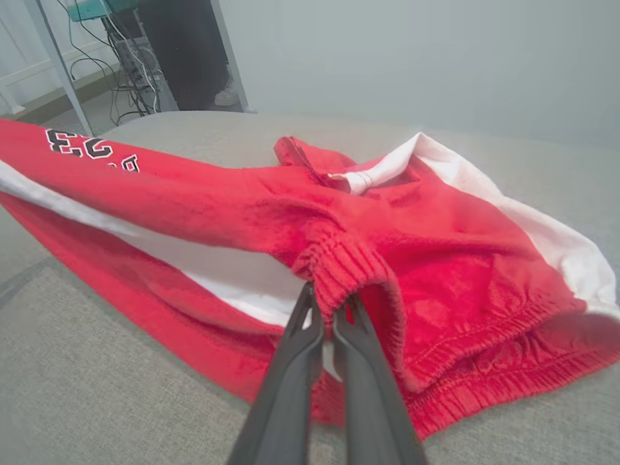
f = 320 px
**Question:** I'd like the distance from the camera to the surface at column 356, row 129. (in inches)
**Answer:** around 15.6 in

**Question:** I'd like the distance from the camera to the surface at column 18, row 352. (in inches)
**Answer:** around 8.9 in

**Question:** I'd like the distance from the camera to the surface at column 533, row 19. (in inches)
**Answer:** around 18.6 in

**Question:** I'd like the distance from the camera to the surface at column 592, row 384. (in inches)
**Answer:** around 5.3 in

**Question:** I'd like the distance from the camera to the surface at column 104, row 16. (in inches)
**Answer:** around 41.2 in

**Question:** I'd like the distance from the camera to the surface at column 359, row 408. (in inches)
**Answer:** around 2.3 in

